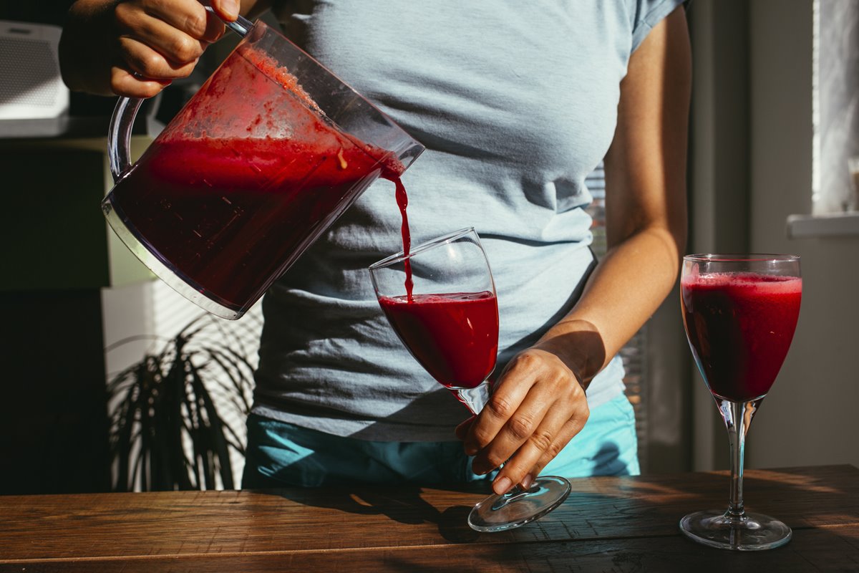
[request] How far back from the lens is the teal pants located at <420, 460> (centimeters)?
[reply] 99.5 cm, roughly.
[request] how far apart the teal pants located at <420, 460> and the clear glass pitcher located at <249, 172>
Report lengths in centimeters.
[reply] Looks like 31.3 cm.
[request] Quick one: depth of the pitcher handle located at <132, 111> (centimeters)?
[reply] Estimated at 84.5 cm.
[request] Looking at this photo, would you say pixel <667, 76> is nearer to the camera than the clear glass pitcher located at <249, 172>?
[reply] Nope.
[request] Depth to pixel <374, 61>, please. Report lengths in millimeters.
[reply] About 994 mm.
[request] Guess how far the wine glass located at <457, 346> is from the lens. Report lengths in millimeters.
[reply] Approximately 853 mm.
